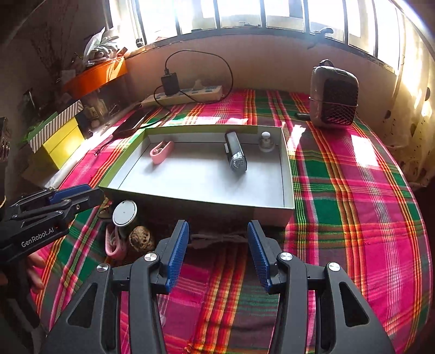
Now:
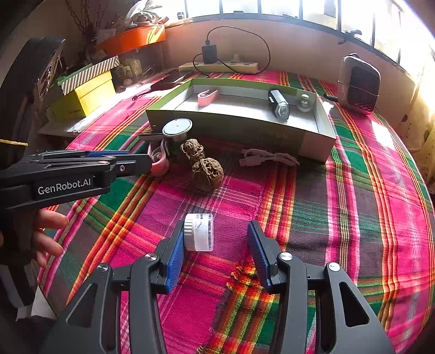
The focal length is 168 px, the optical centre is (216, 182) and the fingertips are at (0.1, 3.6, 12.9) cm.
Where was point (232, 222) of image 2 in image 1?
[181, 309]
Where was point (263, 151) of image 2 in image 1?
[208, 236]
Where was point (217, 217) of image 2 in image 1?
[169, 304]
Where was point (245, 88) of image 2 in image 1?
[201, 132]
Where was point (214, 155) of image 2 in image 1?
[164, 234]
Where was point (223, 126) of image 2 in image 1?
[168, 206]
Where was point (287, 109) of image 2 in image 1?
[243, 160]
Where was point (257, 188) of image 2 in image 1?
[204, 274]
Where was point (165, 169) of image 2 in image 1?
[122, 255]
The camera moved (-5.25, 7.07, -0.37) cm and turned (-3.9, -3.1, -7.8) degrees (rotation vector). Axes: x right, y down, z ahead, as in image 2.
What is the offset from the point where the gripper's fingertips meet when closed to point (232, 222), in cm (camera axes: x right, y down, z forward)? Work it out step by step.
In image 1: (181, 309)
Lens distortion: too large to triangulate
Depth ≈ 13.3 cm
Right of the camera = (x - centre x) · depth / focal length = (232 - 216) · 13.3 / 168 = 1.3 cm
Down from the camera = (y - centre y) · depth / focal length = (222 - 182) · 13.3 / 168 = 3.2 cm
Offset = (right, down, depth) - fingertips = (1.3, 3.2, 13.3) - (0.1, 3.6, 12.9) = (1.2, -0.4, 0.4) cm
Between the fingers? yes
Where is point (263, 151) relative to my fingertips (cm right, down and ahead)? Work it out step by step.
In image 1: (208, 236)
Lens distortion: small
Corrected for the turn = (208, 236) rotated by (3.9, 3.1, 7.8) degrees = (211, 223)
Disparity in y = 223 - 151 = 72 px
Pixels from centre = 223 - 182 = 41 px
Depth = (focal length · move down - pixels from centre · move ahead) / disparity = (168 · 7.07 - 41 · (-0.37)) / 72 = (1187.76 - (-15.17)) / 72 = 1202.93 / 72 = 16.7 cm
Right of the camera ≈ 4.9 cm
Down from the camera ≈ -3.2 cm
Offset = (right, down, depth) - fingertips = (4.9, -3.2, 16.7) - (0.1, 3.6, 12.9) = (4.8, -6.8, 3.8) cm
Between the fingers? no
